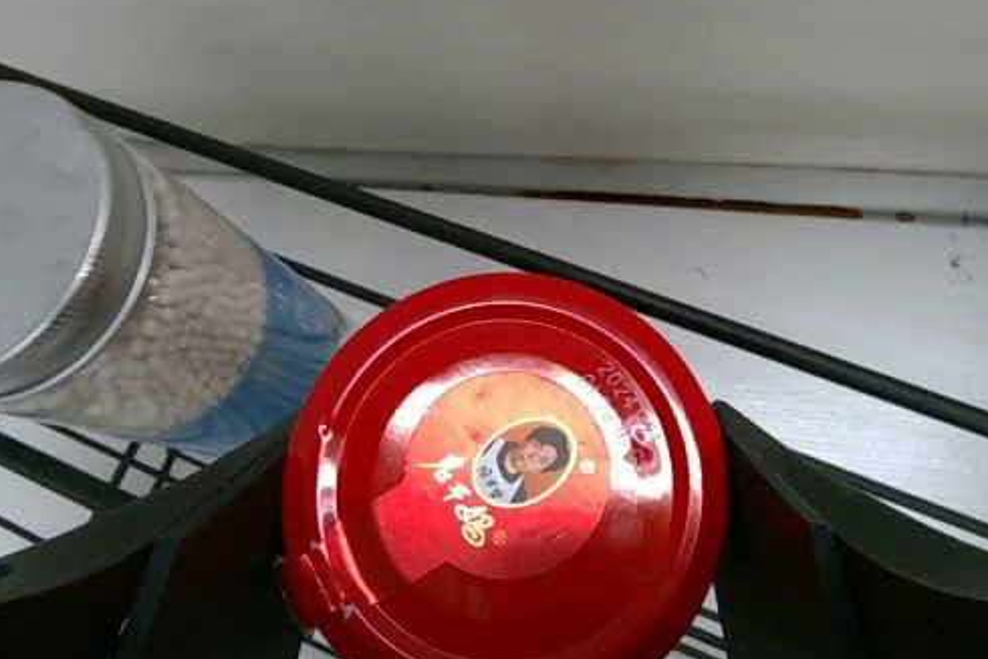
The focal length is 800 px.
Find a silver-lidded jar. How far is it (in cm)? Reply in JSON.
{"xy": [71, 291], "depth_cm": 13.5}
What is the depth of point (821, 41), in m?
0.346
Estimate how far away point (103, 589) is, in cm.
7.3
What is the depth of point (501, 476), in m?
0.109
